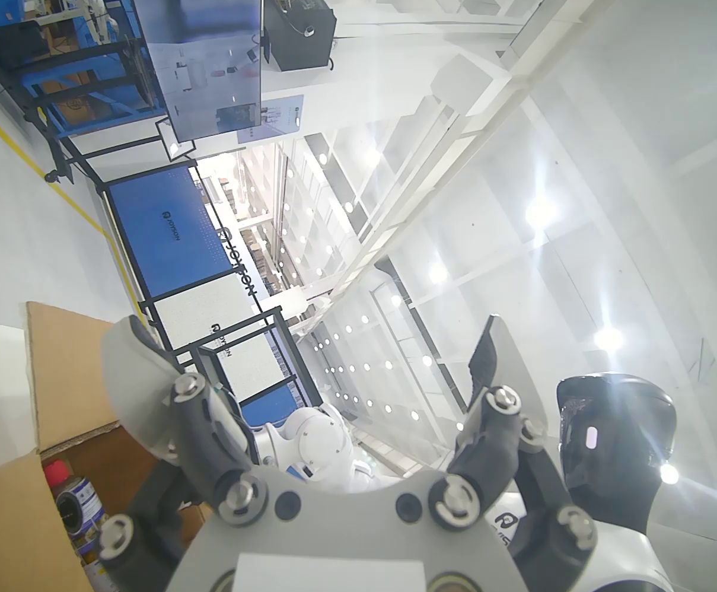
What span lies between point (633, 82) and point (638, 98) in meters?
0.204

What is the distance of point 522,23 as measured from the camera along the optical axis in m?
3.705

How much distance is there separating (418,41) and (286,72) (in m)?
1.755

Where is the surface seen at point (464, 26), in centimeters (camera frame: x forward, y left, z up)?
(347.6, -132.3, 336.2)

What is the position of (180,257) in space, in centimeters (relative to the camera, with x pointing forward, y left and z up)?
(297.8, 192.0, 41.5)

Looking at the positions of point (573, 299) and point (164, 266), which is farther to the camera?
point (573, 299)

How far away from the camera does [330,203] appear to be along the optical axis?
6.363m

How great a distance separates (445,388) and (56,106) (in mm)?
6799

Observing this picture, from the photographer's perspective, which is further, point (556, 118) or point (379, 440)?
point (379, 440)

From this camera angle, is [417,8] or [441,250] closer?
[417,8]

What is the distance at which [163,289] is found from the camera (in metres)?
2.846

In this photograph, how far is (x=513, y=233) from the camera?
189.44 inches

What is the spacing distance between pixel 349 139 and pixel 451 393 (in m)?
5.506

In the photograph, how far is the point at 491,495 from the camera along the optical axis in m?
0.063

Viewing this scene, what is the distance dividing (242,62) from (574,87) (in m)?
4.403

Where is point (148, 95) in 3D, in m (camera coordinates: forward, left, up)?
(2.016, 1.578, 1.518)

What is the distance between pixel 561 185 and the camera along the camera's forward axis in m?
4.275

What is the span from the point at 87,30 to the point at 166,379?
3186 millimetres

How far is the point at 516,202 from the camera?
4726 millimetres

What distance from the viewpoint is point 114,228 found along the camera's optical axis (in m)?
2.875

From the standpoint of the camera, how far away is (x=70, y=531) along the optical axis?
0.872 ft

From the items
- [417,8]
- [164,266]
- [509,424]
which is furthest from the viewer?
[417,8]

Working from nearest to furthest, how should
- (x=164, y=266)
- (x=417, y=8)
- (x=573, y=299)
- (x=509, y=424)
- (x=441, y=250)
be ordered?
(x=509, y=424) < (x=164, y=266) < (x=417, y=8) < (x=573, y=299) < (x=441, y=250)
